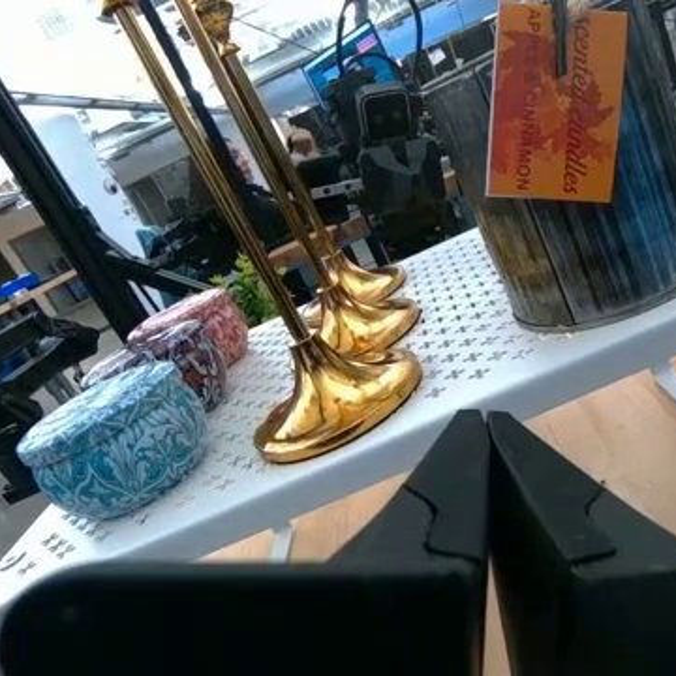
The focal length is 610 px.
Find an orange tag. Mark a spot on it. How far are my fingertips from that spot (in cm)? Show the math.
Where the fingertips would meet: at (490, 439), depth ≈ 10.9 cm
Orange tag: at (556, 113), depth ≈ 16.1 cm
Ahead = object depth - fingertip depth = 16.1 - 10.9 = 5.2 cm
Right of the fingertips ≈ 2.3 cm
Down from the fingertips ≈ -7.7 cm
Straight-line distance = √(ahead² + right² + down²) = √(5.2² + 2.3² + (-7.7)²) = 9.6 cm
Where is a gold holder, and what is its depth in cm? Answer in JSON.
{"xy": [348, 391], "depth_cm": 21.0}
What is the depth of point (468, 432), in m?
0.094
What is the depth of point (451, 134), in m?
0.191
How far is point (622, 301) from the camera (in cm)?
19.3
